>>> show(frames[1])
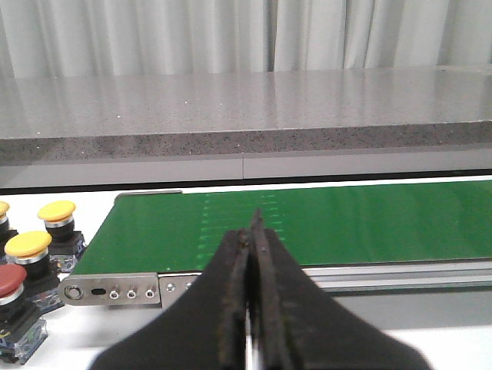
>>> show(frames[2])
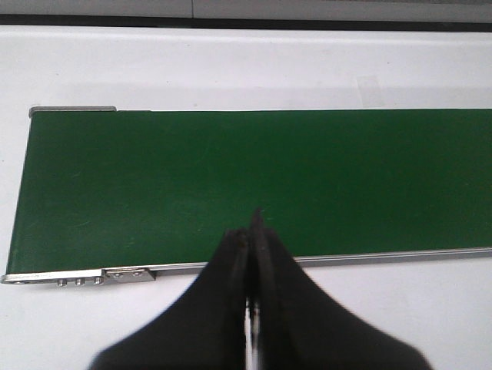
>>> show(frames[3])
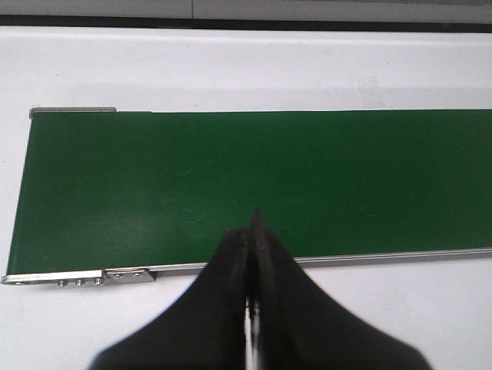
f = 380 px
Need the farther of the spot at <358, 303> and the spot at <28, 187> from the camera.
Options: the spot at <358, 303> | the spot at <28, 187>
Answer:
the spot at <358, 303>
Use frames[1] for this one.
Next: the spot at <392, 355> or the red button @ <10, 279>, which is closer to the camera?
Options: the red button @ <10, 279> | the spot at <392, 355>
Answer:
the spot at <392, 355>
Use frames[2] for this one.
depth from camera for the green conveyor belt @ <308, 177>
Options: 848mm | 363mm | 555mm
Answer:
363mm
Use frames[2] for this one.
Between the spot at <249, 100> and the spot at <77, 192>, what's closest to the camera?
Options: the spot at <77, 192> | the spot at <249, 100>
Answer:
the spot at <77, 192>
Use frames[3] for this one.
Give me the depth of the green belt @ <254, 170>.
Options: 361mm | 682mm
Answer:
361mm
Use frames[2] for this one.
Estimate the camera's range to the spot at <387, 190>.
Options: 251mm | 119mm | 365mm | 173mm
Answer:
365mm
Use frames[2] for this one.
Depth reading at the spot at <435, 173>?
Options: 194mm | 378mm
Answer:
378mm
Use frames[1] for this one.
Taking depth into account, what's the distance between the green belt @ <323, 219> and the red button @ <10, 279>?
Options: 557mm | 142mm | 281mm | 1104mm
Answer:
281mm
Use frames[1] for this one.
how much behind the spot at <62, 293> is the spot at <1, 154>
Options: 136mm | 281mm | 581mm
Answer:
281mm
